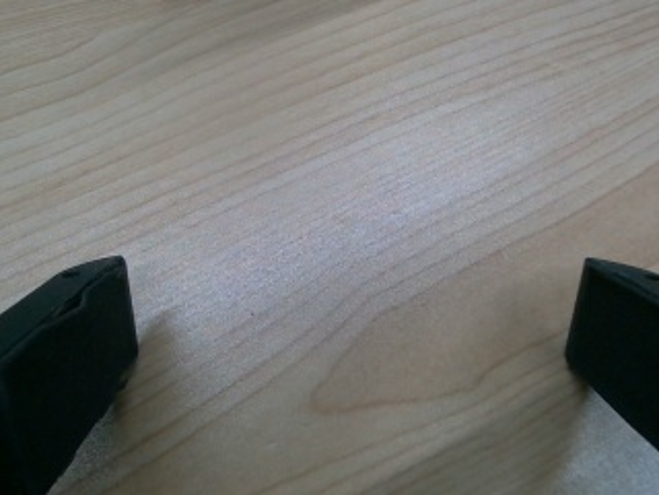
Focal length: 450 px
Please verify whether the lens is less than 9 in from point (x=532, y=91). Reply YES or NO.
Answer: YES
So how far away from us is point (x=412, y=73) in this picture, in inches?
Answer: About 5.3 in
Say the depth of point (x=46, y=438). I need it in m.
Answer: About 0.061 m
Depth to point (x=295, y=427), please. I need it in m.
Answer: About 0.090 m
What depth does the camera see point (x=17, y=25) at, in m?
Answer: About 0.138 m
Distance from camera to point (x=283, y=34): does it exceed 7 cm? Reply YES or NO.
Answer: YES
